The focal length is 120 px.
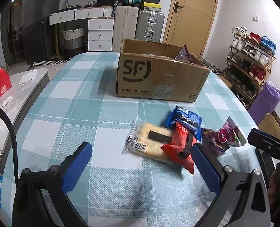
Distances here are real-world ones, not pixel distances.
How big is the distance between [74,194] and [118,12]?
1.71m

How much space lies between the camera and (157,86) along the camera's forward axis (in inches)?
9.61

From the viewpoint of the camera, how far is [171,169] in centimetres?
16.6

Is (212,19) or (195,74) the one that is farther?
(212,19)

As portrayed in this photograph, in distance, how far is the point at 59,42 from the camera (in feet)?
4.33

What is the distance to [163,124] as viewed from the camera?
0.750 ft

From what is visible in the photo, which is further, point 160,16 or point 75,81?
point 160,16

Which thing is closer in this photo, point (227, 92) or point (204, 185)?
point (204, 185)

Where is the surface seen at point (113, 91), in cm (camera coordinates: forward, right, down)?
(27.8, -6.3, -5.3)

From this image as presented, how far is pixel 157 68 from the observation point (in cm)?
21.3

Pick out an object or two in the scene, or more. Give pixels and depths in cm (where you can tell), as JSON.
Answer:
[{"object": "clear-wrapped cracker pack", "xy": [147, 140]}, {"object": "blue packet", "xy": [185, 118], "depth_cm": 20.5}, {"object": "red packet", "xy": [181, 151], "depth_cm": 14.3}, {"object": "open SF cardboard box", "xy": [156, 78], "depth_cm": 23.0}]

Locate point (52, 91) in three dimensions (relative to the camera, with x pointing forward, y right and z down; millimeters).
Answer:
(246, -231, -56)

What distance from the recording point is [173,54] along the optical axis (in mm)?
329

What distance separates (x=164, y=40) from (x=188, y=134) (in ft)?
7.47

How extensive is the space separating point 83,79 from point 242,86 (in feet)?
5.62

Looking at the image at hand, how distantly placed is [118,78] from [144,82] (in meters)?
0.05

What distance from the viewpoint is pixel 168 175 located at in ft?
0.52

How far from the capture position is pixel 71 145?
0.17m
